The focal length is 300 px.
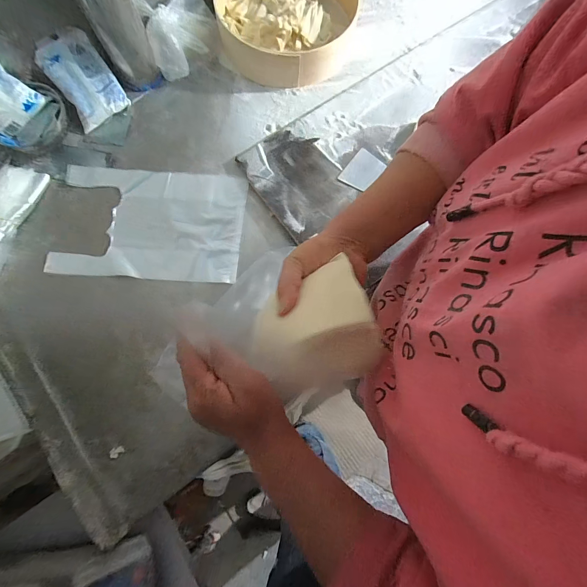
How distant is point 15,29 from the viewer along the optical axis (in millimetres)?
507

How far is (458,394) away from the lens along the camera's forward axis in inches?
6.97

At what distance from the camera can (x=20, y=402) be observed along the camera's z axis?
1.444ft

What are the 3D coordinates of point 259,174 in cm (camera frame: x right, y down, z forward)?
(-6.7, -23.2, 57.8)

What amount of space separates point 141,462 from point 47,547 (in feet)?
0.578

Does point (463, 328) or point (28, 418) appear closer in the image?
point (463, 328)

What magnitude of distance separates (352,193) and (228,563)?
4.141 ft

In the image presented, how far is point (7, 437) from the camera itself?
400mm

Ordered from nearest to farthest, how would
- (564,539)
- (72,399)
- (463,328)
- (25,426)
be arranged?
(564,539), (463,328), (25,426), (72,399)

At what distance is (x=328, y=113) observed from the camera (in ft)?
2.050

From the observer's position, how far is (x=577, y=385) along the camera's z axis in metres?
0.118

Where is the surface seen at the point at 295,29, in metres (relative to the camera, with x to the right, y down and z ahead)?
(0.005, -0.561, 0.629)

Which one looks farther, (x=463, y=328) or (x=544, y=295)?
(x=463, y=328)

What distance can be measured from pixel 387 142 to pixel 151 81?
1.698ft

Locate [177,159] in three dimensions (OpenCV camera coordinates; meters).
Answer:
(-0.235, -0.272, 0.597)

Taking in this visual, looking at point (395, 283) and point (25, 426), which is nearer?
point (395, 283)

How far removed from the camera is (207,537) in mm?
1045

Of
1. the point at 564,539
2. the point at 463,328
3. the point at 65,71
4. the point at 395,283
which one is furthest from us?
the point at 65,71

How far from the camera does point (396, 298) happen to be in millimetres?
319

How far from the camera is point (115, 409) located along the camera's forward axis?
48.7 centimetres

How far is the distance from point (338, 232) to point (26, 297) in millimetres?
587

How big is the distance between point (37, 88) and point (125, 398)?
61.5cm

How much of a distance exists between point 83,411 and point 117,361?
0.089m
